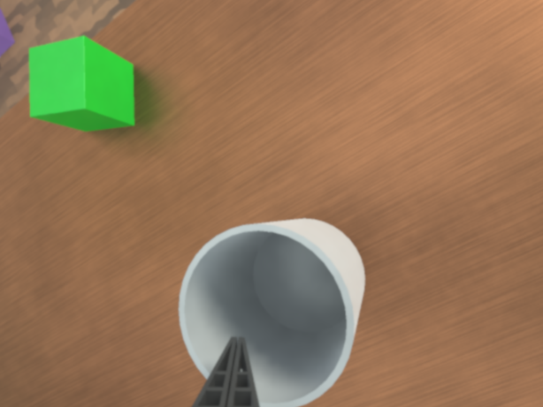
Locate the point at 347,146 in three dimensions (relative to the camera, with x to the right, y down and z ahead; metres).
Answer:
(0.052, -0.038, 0.238)

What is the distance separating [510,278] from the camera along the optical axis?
0.685ft

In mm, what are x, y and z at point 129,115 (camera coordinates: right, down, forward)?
(-116, -72, 285)

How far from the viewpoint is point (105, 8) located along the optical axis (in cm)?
120.0

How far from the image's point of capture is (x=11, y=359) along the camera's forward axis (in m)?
0.327

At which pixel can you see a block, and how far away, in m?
[80,86], 0.243 m

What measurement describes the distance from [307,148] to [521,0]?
153mm

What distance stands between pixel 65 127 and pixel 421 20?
298mm

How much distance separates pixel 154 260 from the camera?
28.3 cm

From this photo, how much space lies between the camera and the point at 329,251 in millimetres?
156

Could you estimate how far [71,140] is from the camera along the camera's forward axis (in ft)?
1.019

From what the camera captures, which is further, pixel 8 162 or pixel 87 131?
pixel 8 162

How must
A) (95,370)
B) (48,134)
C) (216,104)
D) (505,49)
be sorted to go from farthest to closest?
(48,134) > (95,370) > (216,104) > (505,49)

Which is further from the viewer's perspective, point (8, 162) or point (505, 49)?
point (8, 162)

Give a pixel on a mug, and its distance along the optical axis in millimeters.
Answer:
(276, 305), 247 millimeters

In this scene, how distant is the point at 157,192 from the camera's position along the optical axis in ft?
0.928

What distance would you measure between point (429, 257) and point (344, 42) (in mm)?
154

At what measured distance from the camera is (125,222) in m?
0.292

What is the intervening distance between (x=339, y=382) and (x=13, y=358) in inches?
11.91
